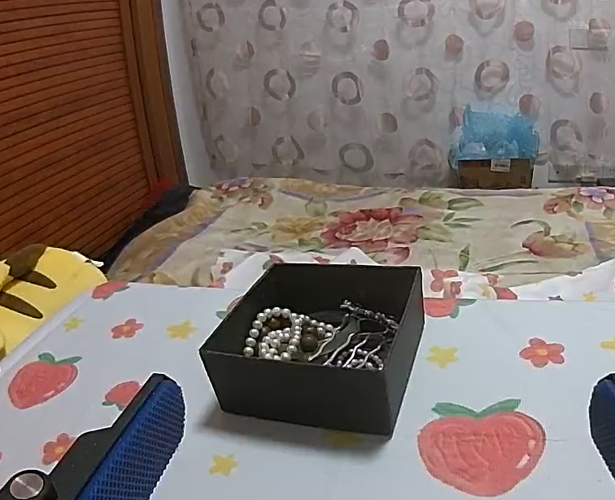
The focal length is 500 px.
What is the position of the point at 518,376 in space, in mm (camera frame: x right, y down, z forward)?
(148, 91, 327)

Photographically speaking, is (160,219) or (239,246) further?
(160,219)

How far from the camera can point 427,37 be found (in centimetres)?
194.8

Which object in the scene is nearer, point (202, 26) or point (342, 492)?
point (342, 492)

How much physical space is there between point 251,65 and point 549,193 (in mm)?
1510

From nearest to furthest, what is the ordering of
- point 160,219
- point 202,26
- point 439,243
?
point 439,243 < point 160,219 < point 202,26

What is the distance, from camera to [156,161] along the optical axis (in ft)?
4.977

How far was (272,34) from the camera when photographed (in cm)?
214.1

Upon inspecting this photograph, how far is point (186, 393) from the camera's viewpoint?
37.6cm

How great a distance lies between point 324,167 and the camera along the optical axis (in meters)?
2.345

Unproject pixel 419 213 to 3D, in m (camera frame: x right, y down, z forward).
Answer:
(0.304, -0.100, 1.343)

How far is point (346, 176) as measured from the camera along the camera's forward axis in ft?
7.639

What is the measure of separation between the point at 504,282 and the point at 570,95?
4.513ft

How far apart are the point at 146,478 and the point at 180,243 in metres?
1.172

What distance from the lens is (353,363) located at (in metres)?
0.371

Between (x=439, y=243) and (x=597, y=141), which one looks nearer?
(x=439, y=243)

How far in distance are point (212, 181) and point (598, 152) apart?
6.179 feet

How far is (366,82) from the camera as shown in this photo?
2.109 m

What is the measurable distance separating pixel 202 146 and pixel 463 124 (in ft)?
4.277

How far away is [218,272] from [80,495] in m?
1.061

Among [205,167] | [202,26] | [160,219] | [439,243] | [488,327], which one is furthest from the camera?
[205,167]

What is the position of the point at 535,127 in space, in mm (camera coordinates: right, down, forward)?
(965, -531, 1942)

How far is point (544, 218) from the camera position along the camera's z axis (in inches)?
47.28
